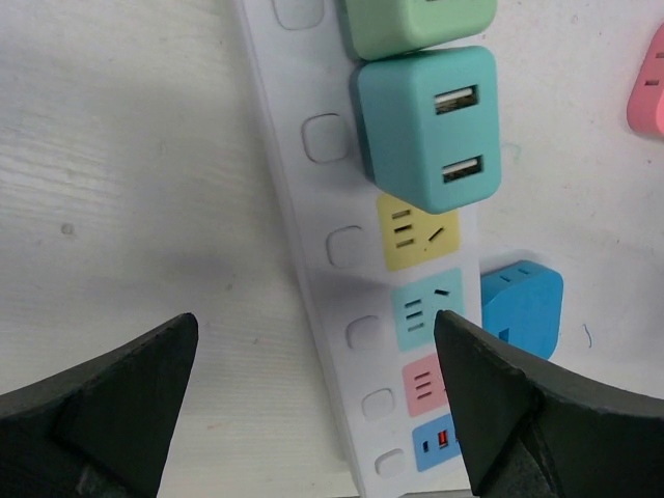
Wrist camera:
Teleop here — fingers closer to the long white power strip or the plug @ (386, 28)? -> The long white power strip.
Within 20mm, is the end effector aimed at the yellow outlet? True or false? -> False.
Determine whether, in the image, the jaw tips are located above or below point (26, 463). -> Above.
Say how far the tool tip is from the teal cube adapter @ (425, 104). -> Approximately 84mm.
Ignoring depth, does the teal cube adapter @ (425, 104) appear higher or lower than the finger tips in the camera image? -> Higher.
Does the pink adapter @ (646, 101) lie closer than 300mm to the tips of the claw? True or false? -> True.
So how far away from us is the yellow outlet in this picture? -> Approximately 162mm.
